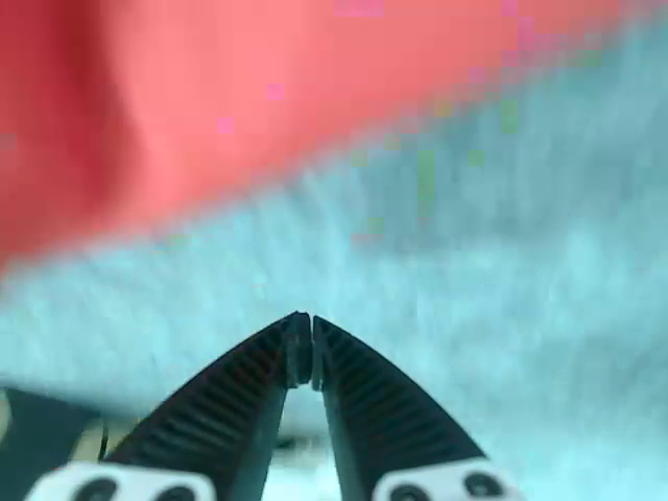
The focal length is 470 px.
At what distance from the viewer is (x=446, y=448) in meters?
0.084

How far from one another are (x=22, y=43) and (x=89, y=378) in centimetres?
18.2

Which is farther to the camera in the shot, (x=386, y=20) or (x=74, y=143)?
(x=74, y=143)

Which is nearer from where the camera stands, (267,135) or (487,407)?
(267,135)

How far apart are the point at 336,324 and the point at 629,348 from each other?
103 millimetres

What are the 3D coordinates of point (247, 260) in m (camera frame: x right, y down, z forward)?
(-0.026, 0.005, 0.152)

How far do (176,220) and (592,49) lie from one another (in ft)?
0.368

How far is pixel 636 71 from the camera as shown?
94 millimetres

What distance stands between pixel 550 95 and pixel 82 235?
0.137 meters

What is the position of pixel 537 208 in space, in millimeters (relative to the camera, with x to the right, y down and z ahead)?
(54, -10, 123)

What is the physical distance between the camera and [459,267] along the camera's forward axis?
14.4 centimetres

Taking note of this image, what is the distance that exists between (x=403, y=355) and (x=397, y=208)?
0.081 meters

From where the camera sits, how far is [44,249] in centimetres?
15.9

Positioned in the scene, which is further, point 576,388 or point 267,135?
point 576,388

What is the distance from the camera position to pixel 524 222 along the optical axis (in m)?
0.128

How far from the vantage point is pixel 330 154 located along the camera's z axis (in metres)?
0.117

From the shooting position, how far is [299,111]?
0.355 feet

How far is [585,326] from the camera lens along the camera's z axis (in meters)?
0.160

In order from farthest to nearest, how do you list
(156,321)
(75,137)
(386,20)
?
(156,321) → (75,137) → (386,20)

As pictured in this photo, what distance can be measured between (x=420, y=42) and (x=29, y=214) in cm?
12.4

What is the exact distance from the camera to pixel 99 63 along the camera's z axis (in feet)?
0.342

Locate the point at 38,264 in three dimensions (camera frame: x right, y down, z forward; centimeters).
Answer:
(-10.1, 0.7, 16.6)

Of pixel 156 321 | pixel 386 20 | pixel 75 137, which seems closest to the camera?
pixel 386 20
